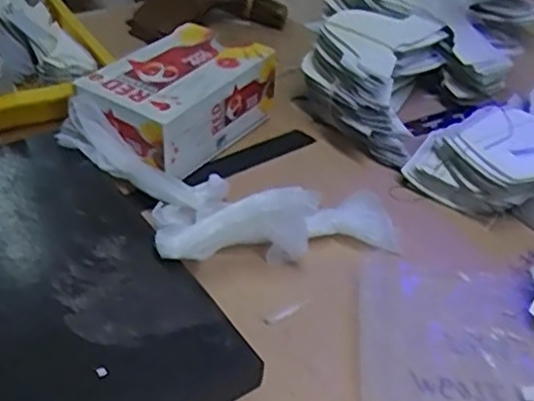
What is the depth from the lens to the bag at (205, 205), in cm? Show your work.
Opposite edges: (56, 136), (398, 250)
True size across the view ≈ 27.1 cm
Size in the image = √((398 − 56)² + (250 − 136)²) = 360 px
Focal length ≈ 670 px
Distance from the camera = focal length × true size ÷ size in the image = 670 × 27.1 ÷ 360 = 50.4 cm
